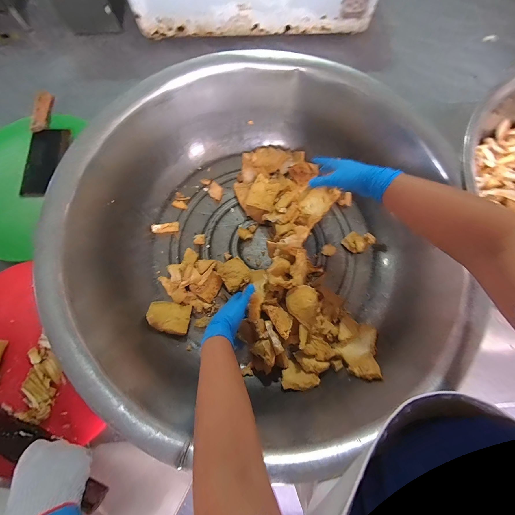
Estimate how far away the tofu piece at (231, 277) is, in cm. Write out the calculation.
Opposite edges: (225, 261), (241, 290)
Real size ≈ 7.5 cm
Size in the image = √((241 − 225)² + (290 − 261)²) = 33 px
Focal length ≈ 230 px
Distance = focal length × real size ÷ size in the image = 230 × 7.5 ÷ 33 = 52.3 cm
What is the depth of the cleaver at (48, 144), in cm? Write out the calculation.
Opposite edges: (50, 93), (34, 197)
Real size ≈ 27.9 cm
Size in the image = √((50 − 34)² + (197 − 93)²) = 105 px
Distance = focal length × real size ÷ size in the image = 230 × 27.9 ÷ 105 = 61.1 cm
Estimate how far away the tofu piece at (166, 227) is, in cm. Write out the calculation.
Opposite edges: (150, 230), (179, 227)
Real size ≈ 6.9 cm
Size in the image = √((179 − 150)² + (230 − 227)²) = 29 px
Distance = focal length × real size ÷ size in the image = 230 × 6.9 ÷ 29 = 54.7 cm
